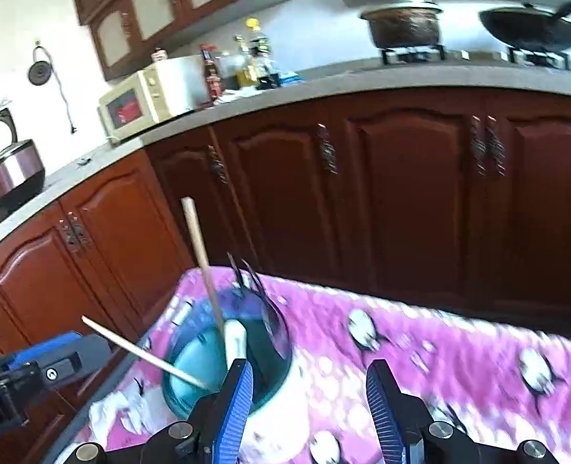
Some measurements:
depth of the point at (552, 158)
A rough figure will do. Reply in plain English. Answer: Somewhere near 22 in.
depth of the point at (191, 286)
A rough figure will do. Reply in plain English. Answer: Somewhere near 20 in.
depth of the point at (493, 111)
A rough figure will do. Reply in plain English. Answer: Somewhere near 23 in.
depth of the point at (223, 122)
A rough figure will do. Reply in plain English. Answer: Somewhere near 38 in.
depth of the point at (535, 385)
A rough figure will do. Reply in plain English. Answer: Somewhere near 8 in.
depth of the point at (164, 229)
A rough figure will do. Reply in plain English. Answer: Somewhere near 52 in.
